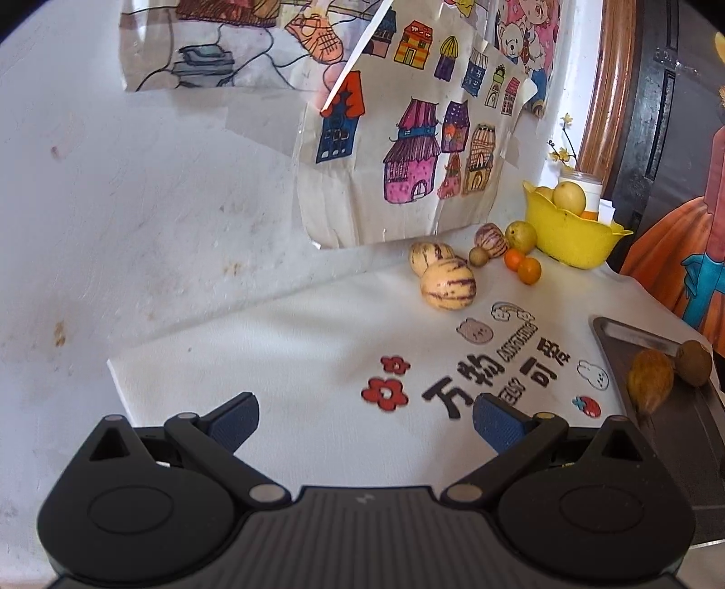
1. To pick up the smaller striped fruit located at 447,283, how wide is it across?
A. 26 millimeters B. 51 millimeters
B.
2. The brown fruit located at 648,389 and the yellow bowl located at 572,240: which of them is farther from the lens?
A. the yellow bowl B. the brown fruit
A.
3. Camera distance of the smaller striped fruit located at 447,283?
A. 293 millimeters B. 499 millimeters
A.
